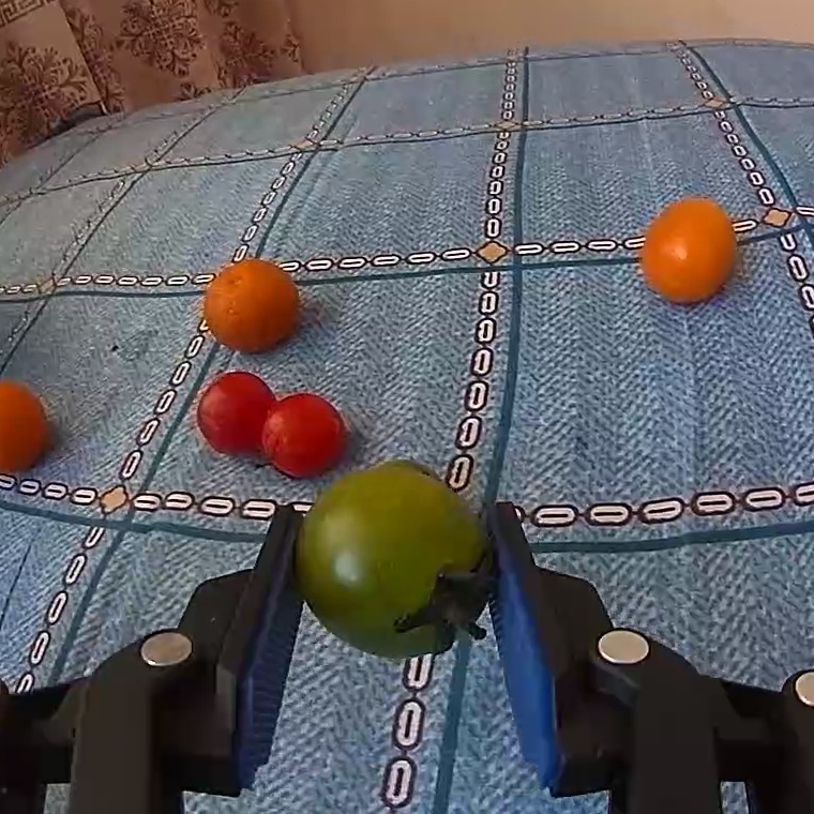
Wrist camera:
Width of the red tomato @ x=302, y=428 please. About 2.7 centimetres
In terms of distance to the camera, which is greater: the orange @ x=689, y=240 or the green tomato @ x=379, y=536? The orange
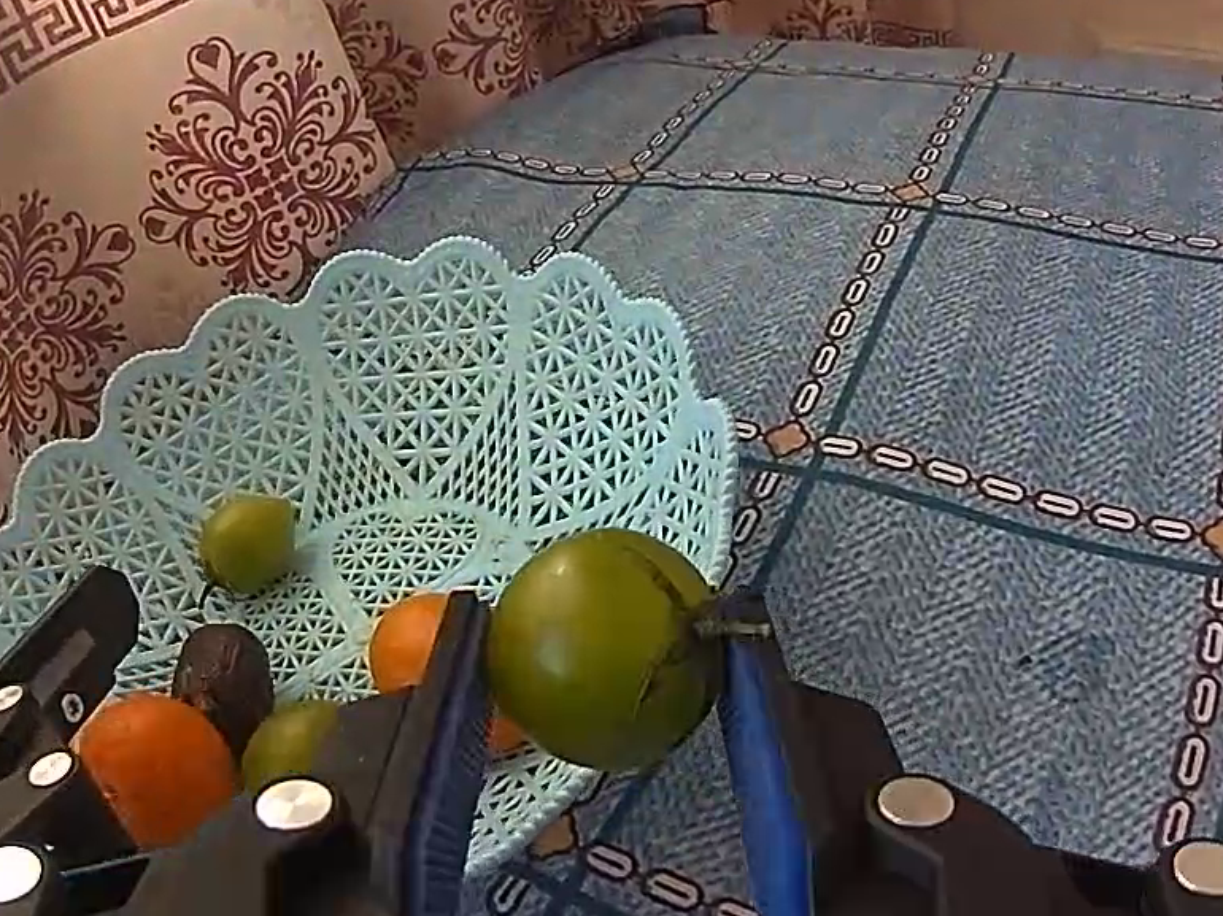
Width of the green fruit @ x=599, y=665 please. About 2.8 centimetres
In terms of distance to the camera, which is greater: the pale blue lattice basket or the green fruit @ x=599, y=665? The pale blue lattice basket
